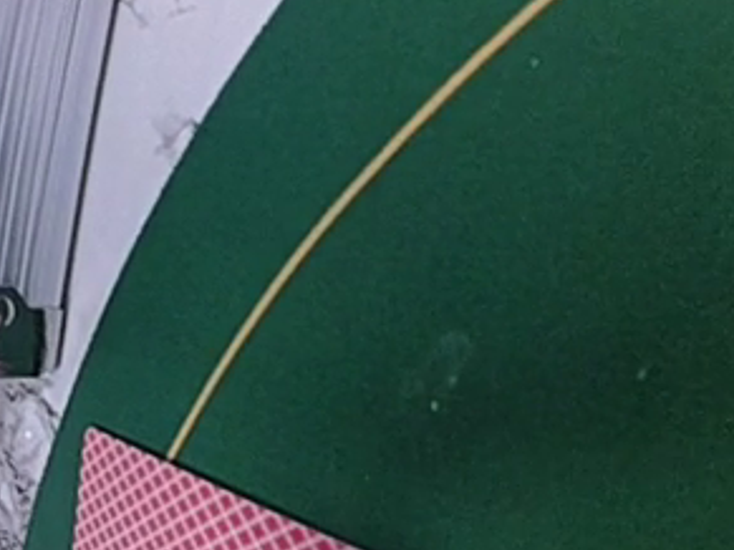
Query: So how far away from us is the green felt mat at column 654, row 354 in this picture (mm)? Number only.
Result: 83
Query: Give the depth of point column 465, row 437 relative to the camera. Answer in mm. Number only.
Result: 98
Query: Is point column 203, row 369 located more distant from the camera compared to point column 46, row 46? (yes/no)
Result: no
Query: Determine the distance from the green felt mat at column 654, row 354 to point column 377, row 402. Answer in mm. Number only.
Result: 38
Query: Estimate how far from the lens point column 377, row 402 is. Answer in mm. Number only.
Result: 108
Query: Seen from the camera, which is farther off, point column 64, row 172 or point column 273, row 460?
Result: point column 64, row 172
